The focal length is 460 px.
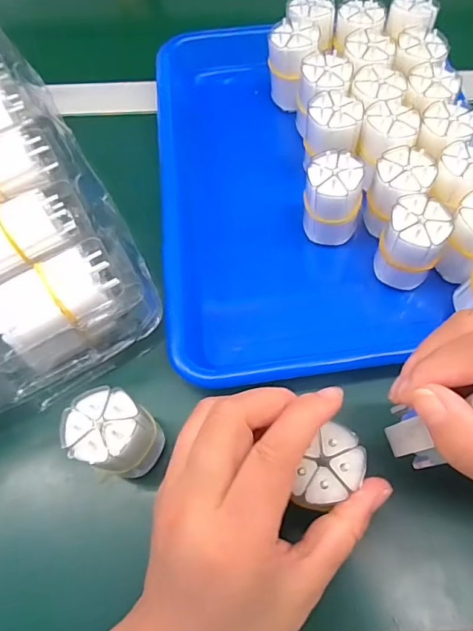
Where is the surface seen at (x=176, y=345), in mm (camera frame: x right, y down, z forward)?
(-36, 19, 289)

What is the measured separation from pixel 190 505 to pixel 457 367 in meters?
0.120

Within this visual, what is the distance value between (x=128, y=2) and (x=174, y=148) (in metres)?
1.426

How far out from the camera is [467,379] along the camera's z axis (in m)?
0.171

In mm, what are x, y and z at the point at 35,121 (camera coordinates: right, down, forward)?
(-137, -134, 337)

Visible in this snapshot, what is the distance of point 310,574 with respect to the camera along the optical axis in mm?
191

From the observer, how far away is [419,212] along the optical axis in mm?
274

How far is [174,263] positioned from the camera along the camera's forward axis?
12.49 inches

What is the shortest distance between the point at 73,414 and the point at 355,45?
32.7cm

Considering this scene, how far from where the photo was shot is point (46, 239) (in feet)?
0.941

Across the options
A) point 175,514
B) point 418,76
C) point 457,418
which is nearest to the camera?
point 457,418

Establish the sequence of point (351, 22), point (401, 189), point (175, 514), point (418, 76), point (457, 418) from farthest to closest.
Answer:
point (351, 22) → point (418, 76) → point (401, 189) → point (175, 514) → point (457, 418)

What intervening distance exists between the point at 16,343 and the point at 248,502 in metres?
0.156

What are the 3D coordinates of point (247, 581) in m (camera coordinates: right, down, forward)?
(0.004, 0.102, 0.176)

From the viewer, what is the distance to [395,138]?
0.302m

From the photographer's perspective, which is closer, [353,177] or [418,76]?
[353,177]

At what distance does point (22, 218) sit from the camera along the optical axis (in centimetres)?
28.3

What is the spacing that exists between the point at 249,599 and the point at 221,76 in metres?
0.433

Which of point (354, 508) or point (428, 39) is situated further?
point (428, 39)

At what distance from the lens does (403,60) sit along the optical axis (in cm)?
33.8

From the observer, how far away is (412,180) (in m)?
0.286

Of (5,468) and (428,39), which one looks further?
(428,39)

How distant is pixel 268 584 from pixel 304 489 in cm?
4.1
